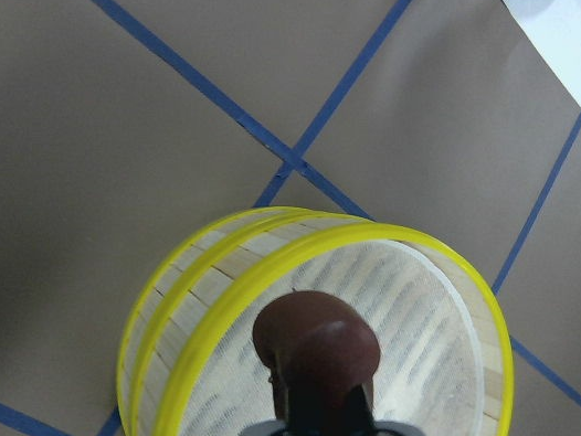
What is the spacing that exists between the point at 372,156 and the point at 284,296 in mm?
269

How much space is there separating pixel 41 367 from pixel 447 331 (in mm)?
257

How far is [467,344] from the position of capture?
336 mm

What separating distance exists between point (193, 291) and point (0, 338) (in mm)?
128

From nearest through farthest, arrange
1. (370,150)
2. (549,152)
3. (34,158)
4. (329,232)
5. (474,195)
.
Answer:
(329,232), (34,158), (370,150), (474,195), (549,152)

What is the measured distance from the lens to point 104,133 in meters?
0.317

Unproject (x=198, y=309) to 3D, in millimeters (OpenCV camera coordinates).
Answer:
(-45, 45, 251)

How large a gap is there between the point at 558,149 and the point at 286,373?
468mm

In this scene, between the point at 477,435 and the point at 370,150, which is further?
the point at 370,150

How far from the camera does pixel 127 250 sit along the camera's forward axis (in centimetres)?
32.9

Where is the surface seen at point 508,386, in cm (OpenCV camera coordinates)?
(13.9, 10.8, 32.7)

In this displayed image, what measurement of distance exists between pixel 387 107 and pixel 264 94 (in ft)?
0.353

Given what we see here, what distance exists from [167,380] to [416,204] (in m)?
0.271

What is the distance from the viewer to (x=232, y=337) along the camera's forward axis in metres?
0.271

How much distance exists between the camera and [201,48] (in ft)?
1.117

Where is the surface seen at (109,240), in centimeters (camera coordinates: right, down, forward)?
(-11.5, 1.4, 32.4)

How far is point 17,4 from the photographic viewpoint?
29.1 centimetres

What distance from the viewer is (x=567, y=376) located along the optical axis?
54.0cm

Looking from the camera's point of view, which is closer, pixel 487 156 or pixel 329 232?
pixel 329 232

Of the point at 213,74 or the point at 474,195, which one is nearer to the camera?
the point at 213,74

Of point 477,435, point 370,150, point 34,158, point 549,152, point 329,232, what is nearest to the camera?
point 329,232

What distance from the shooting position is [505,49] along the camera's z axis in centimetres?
46.4

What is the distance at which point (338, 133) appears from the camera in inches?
15.46
